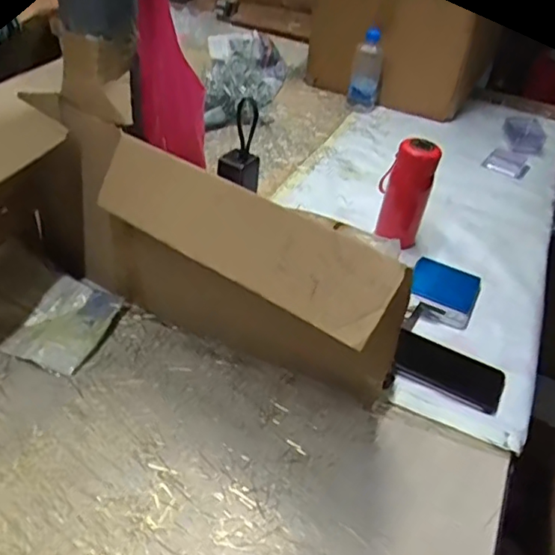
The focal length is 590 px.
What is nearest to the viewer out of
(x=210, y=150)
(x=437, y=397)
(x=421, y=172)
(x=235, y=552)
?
(x=235, y=552)

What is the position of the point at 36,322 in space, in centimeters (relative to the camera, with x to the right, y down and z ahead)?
(-33.0, 6.1, 80.0)

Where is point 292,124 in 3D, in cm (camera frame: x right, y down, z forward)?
(3.4, -36.1, 138.1)

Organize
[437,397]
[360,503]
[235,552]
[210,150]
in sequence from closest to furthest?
[235,552]
[360,503]
[437,397]
[210,150]

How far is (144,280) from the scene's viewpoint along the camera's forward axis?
0.80 m

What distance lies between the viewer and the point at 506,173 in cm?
134.1

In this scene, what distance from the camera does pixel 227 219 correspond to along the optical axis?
0.60 metres

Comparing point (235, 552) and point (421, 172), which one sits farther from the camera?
point (421, 172)

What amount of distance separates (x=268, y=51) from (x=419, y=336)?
0.98 m

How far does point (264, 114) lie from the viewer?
4.582 feet

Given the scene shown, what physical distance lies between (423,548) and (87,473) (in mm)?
363

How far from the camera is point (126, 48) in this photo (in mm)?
697

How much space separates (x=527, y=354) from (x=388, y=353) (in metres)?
0.28

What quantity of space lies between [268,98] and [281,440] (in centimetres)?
98.4

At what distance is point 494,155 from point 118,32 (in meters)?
0.98

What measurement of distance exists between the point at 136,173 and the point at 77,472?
33.1 centimetres

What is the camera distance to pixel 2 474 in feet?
2.03

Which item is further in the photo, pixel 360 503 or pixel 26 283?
pixel 26 283

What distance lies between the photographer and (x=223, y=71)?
4.342ft

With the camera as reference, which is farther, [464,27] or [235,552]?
[464,27]

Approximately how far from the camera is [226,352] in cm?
77.8

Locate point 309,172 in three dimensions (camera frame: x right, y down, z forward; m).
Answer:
(0.066, -0.220, 1.223)

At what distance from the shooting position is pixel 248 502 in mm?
618
